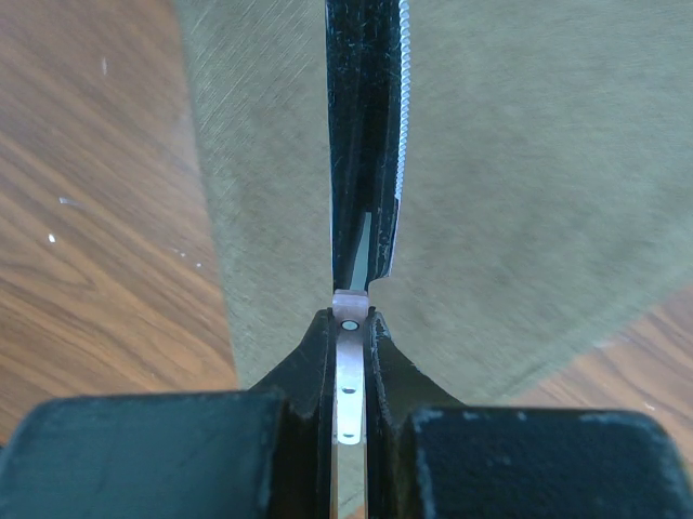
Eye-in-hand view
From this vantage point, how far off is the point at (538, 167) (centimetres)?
19.4 cm.

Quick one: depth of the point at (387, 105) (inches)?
4.4 in.

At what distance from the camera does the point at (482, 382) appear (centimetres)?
24.7 cm.

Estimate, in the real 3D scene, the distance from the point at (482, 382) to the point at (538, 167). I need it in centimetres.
12.5 cm.

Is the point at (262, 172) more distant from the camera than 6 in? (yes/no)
Yes.

